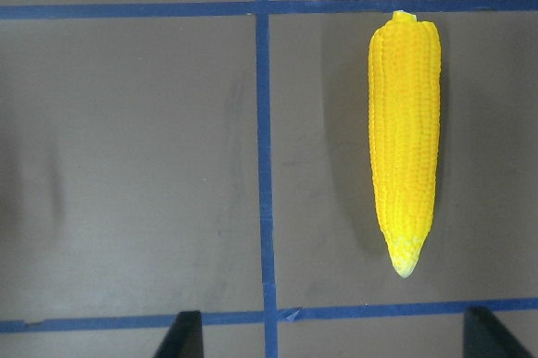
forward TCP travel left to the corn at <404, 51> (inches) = 5.5
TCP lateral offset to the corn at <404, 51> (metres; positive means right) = 0.058
